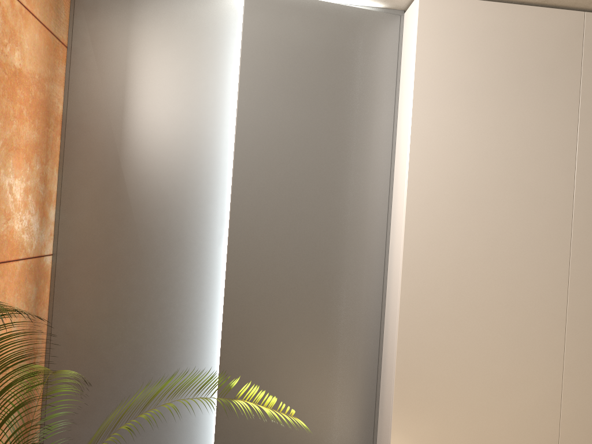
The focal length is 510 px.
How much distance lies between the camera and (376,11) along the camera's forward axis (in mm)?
2510

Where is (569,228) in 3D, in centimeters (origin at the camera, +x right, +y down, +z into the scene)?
(127, 3, 239)

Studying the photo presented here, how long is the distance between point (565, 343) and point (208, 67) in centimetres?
212

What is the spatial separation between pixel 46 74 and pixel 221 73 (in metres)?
0.76

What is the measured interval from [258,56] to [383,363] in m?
1.58

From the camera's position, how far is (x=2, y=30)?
1.79m

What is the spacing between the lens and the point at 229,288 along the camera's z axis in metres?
2.33

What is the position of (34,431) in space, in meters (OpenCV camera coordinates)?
(-1.18, 0.95, 2.32)

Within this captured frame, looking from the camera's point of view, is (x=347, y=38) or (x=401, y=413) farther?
(x=347, y=38)

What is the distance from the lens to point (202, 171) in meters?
2.45

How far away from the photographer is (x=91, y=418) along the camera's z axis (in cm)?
240

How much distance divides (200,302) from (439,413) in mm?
1212

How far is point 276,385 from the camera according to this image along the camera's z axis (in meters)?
2.39

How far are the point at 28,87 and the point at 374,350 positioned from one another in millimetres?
1918

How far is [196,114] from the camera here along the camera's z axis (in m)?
2.45

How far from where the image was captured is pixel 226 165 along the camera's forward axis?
2.46 meters

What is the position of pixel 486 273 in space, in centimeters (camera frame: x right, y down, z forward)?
(87, 24, 235)

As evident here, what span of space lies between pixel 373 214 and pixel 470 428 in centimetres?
108

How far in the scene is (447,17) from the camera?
7.67ft
